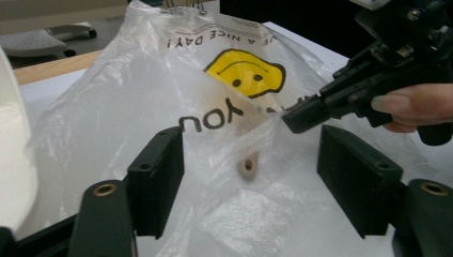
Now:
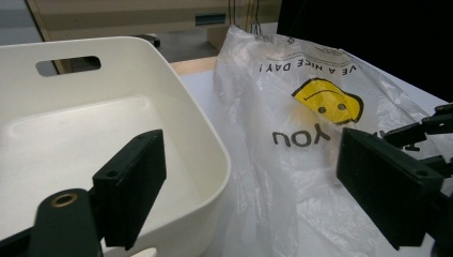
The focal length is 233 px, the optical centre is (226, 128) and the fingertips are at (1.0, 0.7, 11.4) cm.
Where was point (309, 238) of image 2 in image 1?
[208, 251]
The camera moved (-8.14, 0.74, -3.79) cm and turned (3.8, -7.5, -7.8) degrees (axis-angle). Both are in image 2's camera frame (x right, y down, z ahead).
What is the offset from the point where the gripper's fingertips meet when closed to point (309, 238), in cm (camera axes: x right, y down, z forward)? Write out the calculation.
In image 1: (208, 251)
Lens distortion: small
With the camera's turn undone = (208, 251) rotated by (-3.8, 7.5, 7.8) degrees = (220, 269)
Disparity in x = 220 - 309 = -89 px
Pixels from centre = 220 - 226 = -6 px
Depth = (focal length * move right - pixels from centre * move ahead) / disparity = (233 * (-8.14) - (-6) * (-3.79)) / (-89) = (-1896.62 - 22.74) / (-89) = -1919.36 / (-89) = 21.6 cm
Right of the camera = (x - centre x) * depth / focal length = (309 - 226) * 21.6 / 233 = 7.7 cm
Down from the camera = (y - centre y) * depth / focal length = (238 - 128) * 21.6 / 233 = 10.2 cm
From the fingertips = (right, down, depth) - fingertips = (7.7, 10.2, 21.6) - (1.0, 0.7, 11.4) = (6.7, 9.5, 10.2) cm
Would the fingertips close on that exact spot? no
